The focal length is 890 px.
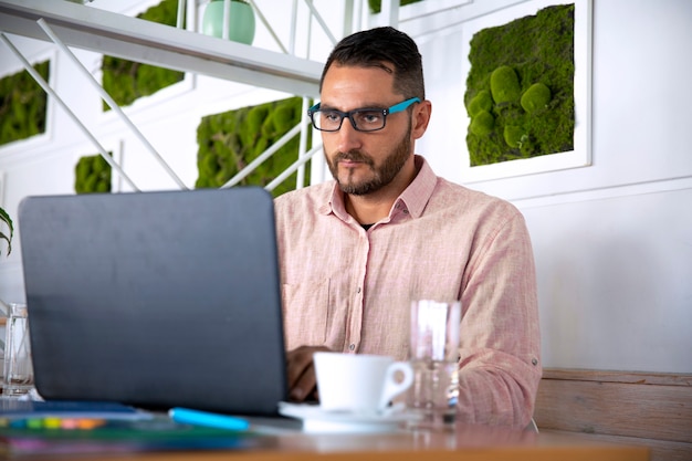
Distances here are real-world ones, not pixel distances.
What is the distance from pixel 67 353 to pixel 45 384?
0.06 meters

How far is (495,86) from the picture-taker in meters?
1.93

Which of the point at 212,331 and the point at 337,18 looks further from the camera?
the point at 337,18

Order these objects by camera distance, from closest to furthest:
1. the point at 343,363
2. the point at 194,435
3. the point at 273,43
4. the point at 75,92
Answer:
the point at 194,435 → the point at 343,363 → the point at 273,43 → the point at 75,92

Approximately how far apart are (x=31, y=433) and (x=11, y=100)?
413 cm

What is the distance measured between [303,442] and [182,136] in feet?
8.47

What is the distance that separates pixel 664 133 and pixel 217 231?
108 centimetres

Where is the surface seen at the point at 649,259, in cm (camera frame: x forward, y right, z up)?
(163, 55, -5)

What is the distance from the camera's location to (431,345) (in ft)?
2.87

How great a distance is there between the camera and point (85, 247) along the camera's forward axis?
0.88 m

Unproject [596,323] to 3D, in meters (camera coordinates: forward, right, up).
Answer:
(1.71, 0.48, -0.18)

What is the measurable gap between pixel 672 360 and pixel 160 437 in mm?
1237

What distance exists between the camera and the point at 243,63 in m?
2.08

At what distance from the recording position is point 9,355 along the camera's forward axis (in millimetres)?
1172

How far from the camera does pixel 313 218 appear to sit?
1.77m

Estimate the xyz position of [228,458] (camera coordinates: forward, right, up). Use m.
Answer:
(0.50, -0.07, -0.13)

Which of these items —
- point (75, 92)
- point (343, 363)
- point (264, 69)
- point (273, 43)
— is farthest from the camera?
point (75, 92)

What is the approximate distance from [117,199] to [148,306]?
106 millimetres

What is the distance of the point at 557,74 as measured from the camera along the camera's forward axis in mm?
1799

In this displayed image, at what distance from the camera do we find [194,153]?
3.05 metres

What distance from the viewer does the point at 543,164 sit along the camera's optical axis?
5.95ft

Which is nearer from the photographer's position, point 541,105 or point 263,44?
point 541,105

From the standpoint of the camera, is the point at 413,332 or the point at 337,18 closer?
the point at 413,332
